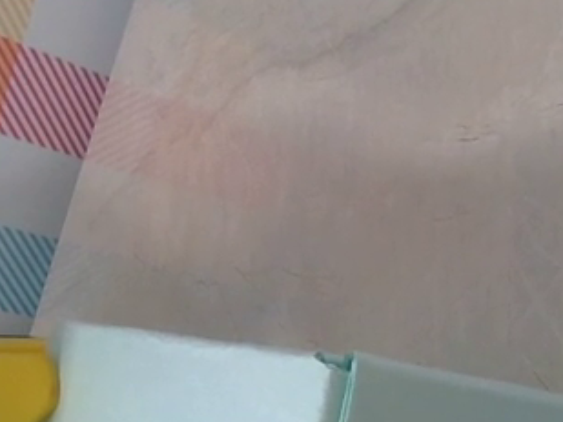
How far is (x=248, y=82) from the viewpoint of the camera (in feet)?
1.329

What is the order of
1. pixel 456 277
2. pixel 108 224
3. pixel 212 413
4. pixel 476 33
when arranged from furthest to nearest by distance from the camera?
pixel 108 224 → pixel 476 33 → pixel 456 277 → pixel 212 413

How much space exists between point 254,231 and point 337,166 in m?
0.068

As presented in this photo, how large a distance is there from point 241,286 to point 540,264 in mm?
178

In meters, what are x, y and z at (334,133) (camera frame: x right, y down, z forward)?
(0.023, -0.033, 0.310)

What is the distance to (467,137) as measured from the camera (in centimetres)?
23.7

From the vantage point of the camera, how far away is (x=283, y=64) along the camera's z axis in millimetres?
372

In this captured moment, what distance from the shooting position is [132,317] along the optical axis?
46.4 centimetres

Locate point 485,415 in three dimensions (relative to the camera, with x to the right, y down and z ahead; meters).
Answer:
(0.031, 0.031, 0.104)

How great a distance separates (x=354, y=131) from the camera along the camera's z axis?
297 millimetres

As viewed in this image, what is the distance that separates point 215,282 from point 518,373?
0.676 feet

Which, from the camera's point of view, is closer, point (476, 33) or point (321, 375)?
point (321, 375)

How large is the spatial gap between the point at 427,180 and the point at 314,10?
0.146 metres

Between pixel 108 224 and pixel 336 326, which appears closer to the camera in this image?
pixel 336 326

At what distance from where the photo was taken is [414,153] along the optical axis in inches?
10.20

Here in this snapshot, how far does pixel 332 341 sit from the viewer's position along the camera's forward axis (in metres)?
0.270

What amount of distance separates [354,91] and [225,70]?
0.153m

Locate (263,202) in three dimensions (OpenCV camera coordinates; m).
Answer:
(-0.008, -0.004, 0.351)

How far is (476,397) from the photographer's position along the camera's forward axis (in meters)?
0.103

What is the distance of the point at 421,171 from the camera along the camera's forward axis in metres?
0.252

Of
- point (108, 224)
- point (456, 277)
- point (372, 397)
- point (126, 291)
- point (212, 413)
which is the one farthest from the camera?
point (108, 224)

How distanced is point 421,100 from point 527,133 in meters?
0.057
